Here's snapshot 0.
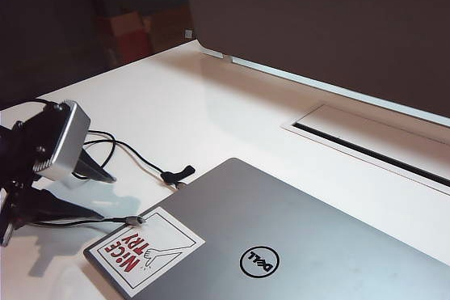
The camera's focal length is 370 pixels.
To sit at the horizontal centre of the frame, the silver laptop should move left.
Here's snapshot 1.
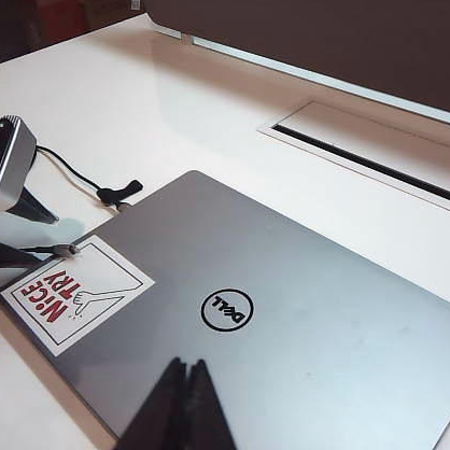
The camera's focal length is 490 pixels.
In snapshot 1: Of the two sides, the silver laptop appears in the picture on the right.
